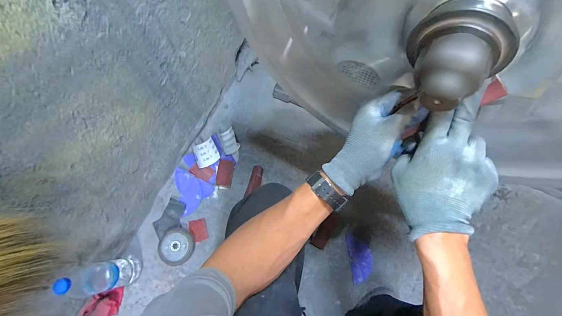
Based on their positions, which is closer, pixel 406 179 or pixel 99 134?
pixel 406 179

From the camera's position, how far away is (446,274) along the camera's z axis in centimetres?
29.5

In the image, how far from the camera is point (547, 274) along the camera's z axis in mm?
795

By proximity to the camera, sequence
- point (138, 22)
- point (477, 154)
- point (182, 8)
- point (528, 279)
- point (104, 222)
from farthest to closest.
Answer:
point (528, 279) → point (104, 222) → point (182, 8) → point (138, 22) → point (477, 154)

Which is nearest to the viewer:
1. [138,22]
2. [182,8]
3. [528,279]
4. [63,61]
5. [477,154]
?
[477,154]

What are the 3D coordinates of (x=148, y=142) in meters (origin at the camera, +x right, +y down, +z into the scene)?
(-0.363, -0.042, 0.707)

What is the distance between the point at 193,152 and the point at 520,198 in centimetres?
112.2

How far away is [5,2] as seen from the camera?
1.092ft

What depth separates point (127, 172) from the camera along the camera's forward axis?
0.677m

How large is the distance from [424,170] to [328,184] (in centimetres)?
11.3

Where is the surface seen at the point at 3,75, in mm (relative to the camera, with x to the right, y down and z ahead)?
(-387, -116, 361)

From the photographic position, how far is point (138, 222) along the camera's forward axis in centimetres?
80.8

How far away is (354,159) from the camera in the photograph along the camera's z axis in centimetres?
32.8

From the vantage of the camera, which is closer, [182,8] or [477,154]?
[477,154]

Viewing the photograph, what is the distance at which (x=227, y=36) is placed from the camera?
0.836m

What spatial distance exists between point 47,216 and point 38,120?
211 mm

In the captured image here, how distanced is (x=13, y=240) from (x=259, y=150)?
0.654m

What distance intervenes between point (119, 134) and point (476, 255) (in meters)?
1.094

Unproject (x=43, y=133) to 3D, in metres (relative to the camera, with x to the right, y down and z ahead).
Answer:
(-0.412, -0.042, 0.449)

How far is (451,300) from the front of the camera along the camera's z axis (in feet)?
0.964

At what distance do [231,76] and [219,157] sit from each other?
31.1 centimetres

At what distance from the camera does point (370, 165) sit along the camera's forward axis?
0.324 meters

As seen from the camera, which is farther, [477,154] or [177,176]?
[177,176]
